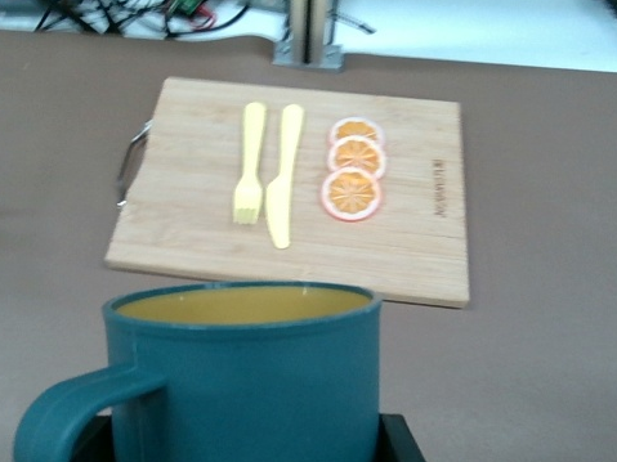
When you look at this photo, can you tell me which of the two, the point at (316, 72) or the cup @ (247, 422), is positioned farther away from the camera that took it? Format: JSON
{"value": "point at (316, 72)"}
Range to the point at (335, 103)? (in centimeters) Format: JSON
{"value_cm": 55.7}
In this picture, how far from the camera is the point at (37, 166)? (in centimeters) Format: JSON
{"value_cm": 51.9}
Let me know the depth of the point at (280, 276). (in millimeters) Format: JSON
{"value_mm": 445}
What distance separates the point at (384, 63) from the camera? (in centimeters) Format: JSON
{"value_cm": 61.5}
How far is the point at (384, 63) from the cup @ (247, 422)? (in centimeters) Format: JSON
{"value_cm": 57.3}
